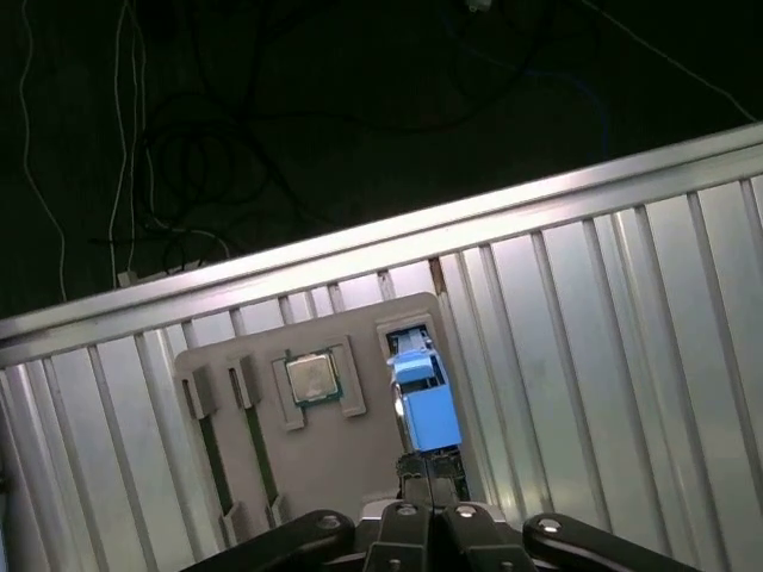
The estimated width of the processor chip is 3.4 centimeters.
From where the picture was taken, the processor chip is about 34.5 centimeters away.
